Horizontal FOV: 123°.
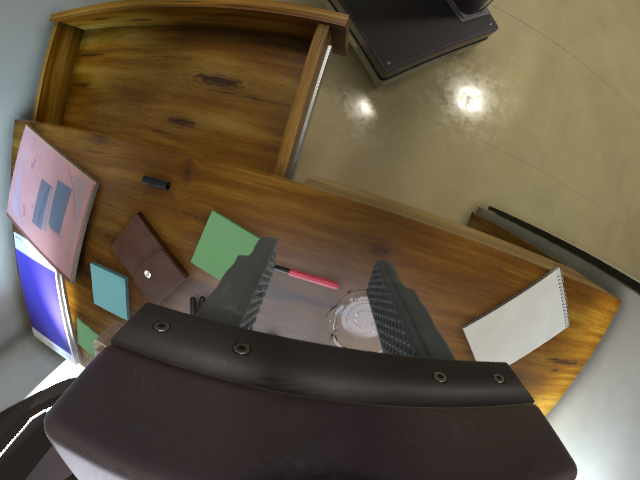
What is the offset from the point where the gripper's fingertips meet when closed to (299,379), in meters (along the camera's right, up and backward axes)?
(-0.007, -0.013, 0.125)

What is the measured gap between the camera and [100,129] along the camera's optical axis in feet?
1.422

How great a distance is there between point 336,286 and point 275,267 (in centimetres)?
7.7

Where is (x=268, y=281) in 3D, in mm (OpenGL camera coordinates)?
(-28, -23, -161)

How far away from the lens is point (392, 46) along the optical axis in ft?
2.319

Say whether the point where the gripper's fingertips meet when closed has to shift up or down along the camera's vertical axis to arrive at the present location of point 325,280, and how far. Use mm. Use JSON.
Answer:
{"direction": "down", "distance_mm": 32}

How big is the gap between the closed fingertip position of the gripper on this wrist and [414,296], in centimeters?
6.4

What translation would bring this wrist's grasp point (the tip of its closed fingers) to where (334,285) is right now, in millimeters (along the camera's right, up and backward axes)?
(15, -38, -169)

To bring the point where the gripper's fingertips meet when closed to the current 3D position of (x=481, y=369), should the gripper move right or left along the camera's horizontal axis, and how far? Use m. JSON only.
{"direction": "right", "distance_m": 0.045}

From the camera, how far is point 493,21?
0.639 metres

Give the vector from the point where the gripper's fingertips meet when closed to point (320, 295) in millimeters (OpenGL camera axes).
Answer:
(-2, -53, -184)

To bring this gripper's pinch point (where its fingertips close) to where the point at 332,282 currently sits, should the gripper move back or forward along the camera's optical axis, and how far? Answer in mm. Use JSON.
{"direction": "forward", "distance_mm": 170}

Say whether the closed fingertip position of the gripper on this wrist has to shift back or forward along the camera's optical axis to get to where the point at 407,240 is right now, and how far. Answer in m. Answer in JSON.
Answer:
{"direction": "forward", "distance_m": 0.154}

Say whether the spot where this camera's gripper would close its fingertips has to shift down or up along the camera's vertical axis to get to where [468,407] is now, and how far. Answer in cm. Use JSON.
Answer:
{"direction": "down", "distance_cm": 2.3}

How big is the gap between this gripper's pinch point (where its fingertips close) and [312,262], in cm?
17.3

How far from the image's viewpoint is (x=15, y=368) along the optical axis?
36.7cm

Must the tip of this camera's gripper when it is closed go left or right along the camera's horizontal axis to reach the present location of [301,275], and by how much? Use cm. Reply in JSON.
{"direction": "left", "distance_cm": 2.4}

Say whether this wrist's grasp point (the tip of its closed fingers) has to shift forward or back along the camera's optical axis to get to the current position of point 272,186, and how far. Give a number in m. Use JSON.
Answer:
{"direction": "forward", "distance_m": 0.149}
